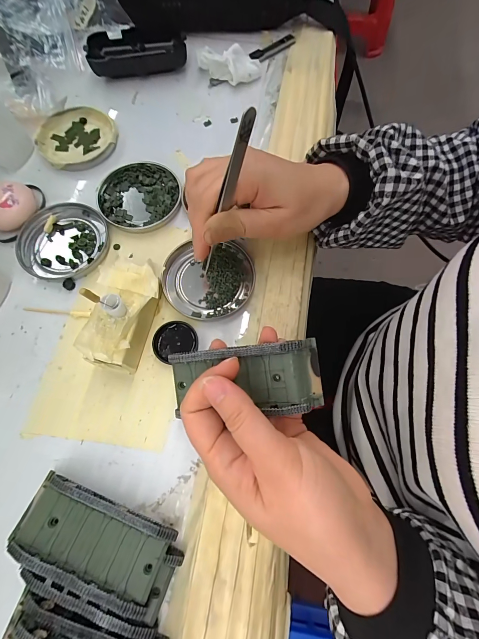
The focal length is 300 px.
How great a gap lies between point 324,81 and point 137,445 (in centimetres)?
42.8

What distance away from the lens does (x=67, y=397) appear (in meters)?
0.232

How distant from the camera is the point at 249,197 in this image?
20.9 centimetres

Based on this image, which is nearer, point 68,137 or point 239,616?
point 239,616

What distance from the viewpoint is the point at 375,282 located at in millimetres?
499

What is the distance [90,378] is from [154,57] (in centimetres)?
37.0

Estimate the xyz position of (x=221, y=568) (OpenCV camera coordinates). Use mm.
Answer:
(-12, 161, 192)

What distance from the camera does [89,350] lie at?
201 mm

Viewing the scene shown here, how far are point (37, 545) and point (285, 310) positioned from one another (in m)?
0.230

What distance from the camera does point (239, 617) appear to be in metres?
0.182

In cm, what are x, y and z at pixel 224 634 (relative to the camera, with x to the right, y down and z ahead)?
(-0.9, 18.9, 17.8)

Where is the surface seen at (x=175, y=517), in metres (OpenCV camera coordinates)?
(-0.045, 0.137, 0.205)

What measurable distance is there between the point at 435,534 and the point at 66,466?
252mm

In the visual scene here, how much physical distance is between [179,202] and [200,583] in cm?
30.0

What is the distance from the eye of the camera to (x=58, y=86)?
13.38 inches

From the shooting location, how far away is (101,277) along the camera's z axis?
0.759 feet

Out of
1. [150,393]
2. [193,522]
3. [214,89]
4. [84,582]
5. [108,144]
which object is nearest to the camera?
[84,582]

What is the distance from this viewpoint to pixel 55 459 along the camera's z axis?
218 millimetres

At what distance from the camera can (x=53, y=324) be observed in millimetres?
251

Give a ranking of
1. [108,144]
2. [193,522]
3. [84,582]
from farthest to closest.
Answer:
[108,144] > [193,522] > [84,582]

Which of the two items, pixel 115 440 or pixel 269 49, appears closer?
pixel 115 440

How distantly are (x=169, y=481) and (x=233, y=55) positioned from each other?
16.90 inches

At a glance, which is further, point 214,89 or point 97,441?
point 214,89
